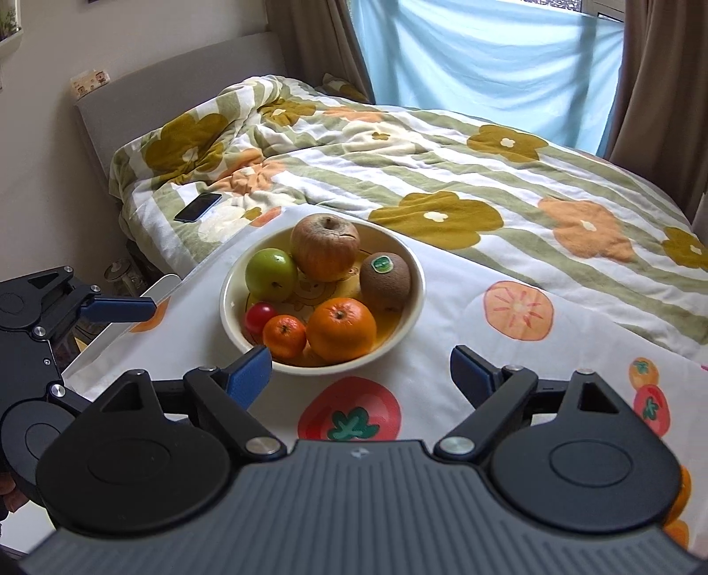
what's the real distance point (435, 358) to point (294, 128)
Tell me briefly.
Around 106.1 centimetres.
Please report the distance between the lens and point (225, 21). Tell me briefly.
Its depth is about 115.0 centimetres.
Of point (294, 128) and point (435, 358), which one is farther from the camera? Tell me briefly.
Probably point (294, 128).
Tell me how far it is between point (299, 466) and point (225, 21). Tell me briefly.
~177.0 centimetres
